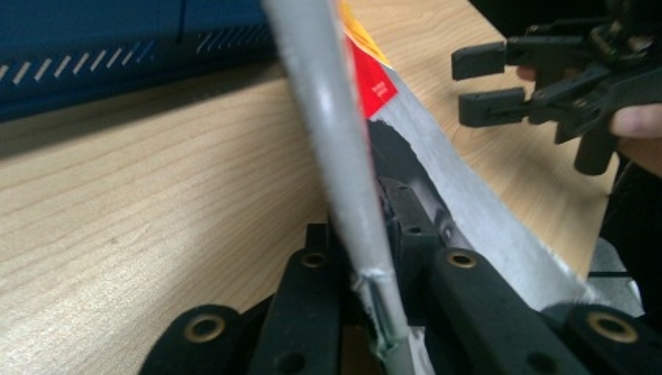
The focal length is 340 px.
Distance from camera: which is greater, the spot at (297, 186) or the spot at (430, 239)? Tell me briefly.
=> The spot at (297, 186) is the more distant one.
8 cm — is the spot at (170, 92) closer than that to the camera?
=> no
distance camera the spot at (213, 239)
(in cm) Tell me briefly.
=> It's 14.2 cm away.
